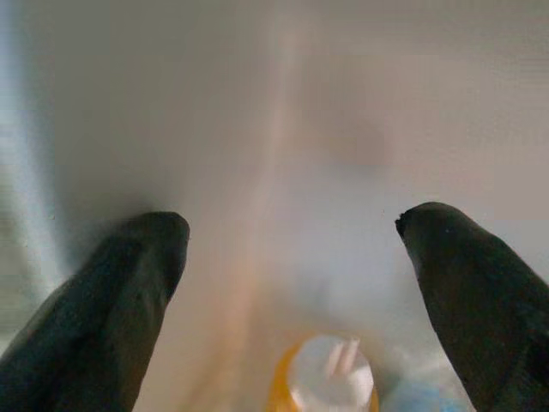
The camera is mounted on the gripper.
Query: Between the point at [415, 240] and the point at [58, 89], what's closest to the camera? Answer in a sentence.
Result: Of the two, the point at [415, 240] and the point at [58, 89], the one nearest the camera is the point at [58, 89].
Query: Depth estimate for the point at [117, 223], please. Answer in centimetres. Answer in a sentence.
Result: In this image, the depth of the point at [117, 223] is roughly 8.1 centimetres.
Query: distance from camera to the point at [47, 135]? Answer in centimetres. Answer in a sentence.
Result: In this image, the depth of the point at [47, 135] is roughly 6.3 centimetres.
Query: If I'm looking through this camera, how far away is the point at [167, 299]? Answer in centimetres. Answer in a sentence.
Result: By my estimate, the point at [167, 299] is 8.4 centimetres from the camera.
